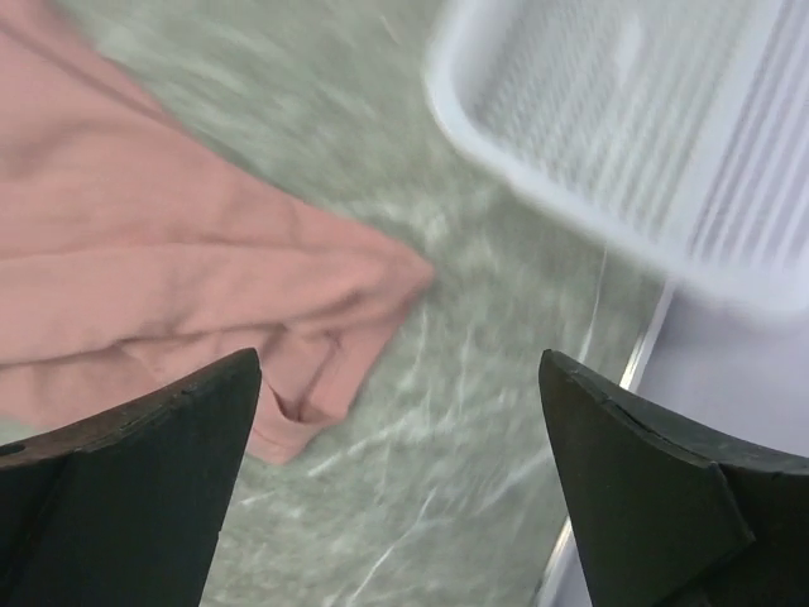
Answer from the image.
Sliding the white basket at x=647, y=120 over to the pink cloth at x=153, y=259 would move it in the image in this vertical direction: down.
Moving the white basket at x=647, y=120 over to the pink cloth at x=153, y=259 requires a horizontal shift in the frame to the left.
